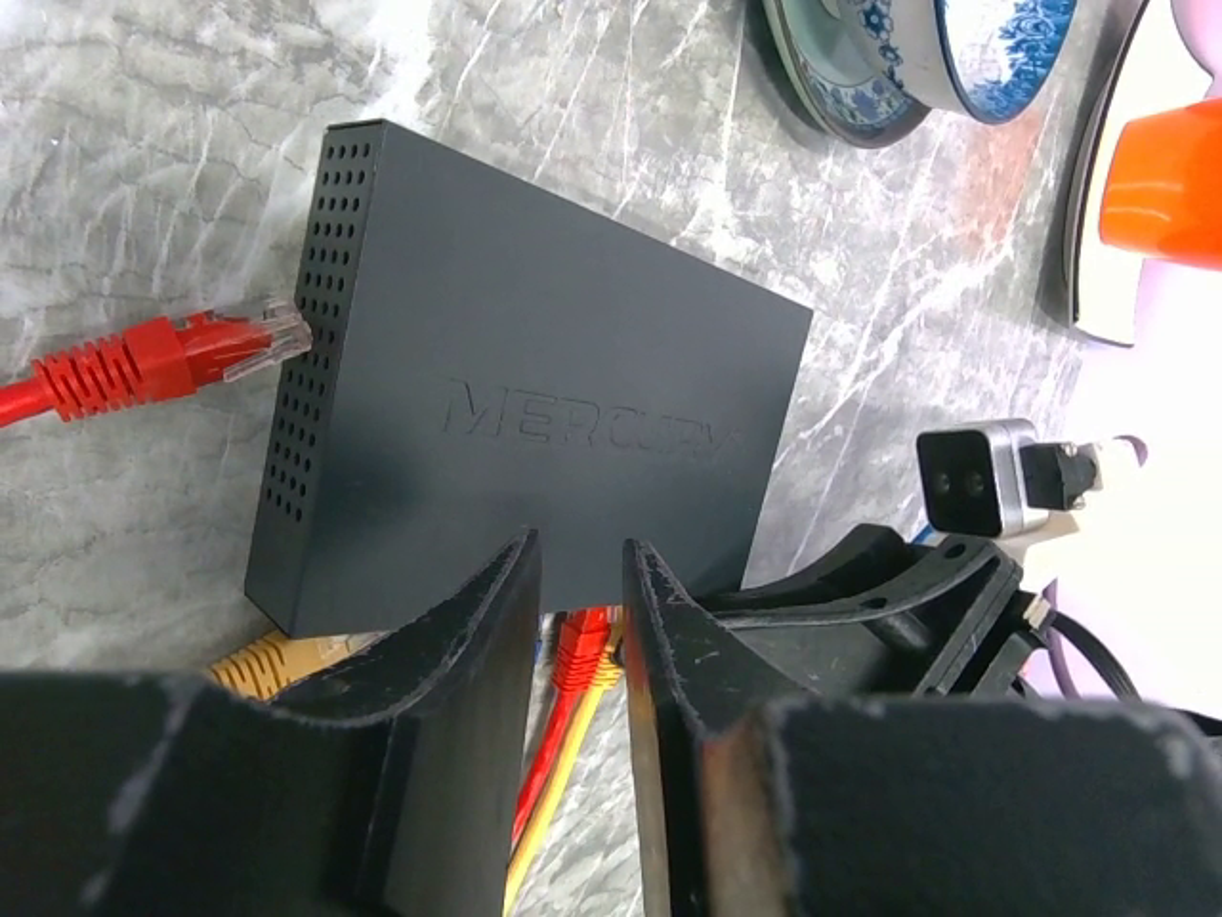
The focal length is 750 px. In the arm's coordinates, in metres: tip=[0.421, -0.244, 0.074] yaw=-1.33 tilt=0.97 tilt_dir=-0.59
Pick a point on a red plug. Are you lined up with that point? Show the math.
Red plug: pixel (159, 362)
Going straight down, the gripper lands at: (485, 515)
Error right in the image ≈ -0.058 m
Error up in the image ≈ 0.040 m
Image right, in the arm's axes = (cos(yaw), sin(yaw)) = (cos(-1.33), sin(-1.33)) = (0.238, -0.971)
Image up, in the arm's axes = (-sin(yaw), cos(yaw)) = (0.971, 0.238)
Move = error right × image right + error up × image up = -0.058 × (0.238, -0.971) + 0.040 × (0.971, 0.238) = (0.025, 0.066) m
New position = tip + move = (0.421, -0.244) + (0.025, 0.066) = (0.446, -0.178) m
Length of the move = √(0.025² + 0.066²) = 0.071 m
Lined up (within 0.02 m)? 0.071 ≥ 0.02, so no
